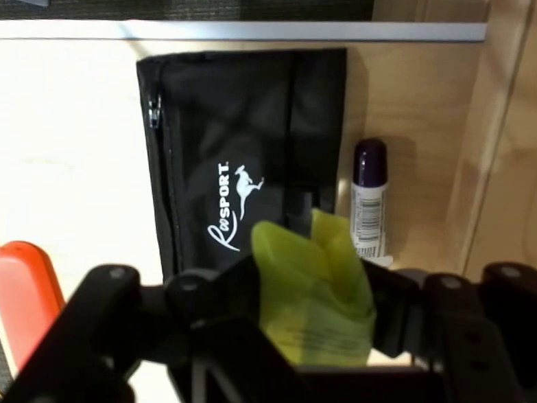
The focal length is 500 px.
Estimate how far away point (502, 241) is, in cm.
20.3
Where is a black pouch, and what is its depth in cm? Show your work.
Position in the image: (240, 107)
Opposite edges: (150, 168), (339, 145)
Span in the image = √((339 - 150)² + (168 - 145)²) = 190 px
True span ≈ 10.3 cm
Depth = focal length × true span / span in the image = 500 × 10.3 / 190 = 27.1 cm
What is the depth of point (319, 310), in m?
0.137
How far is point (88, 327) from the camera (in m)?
0.106
